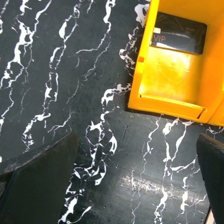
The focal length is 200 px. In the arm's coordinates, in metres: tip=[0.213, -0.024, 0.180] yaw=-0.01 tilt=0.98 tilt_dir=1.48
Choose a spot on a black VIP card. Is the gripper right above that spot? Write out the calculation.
Black VIP card: at (178, 33)
Where the gripper would land: (123, 135)
Gap right in the picture ≈ 0.087 m
Gap up in the picture ≈ 0.168 m
Picture right, in the arm's axes = (cos(yaw), sin(yaw)) = (cos(-0.01), sin(-0.01)) = (1.000, -0.010)
Picture up, in the arm's axes = (-sin(yaw), cos(yaw)) = (0.010, 1.000)
Move = gap right × picture right + gap up × picture up = 0.087 × (1.000, -0.010) + 0.168 × (0.010, 1.000) = (0.089, 0.167) m
Goal = tip + move = (0.213, -0.024) + (0.089, 0.167) = (0.302, 0.143) m
Distance to move = √(0.089² + 0.167²) = 0.189 m
Lined up (within 0.02 m)? 0.189 ≥ 0.02, so no
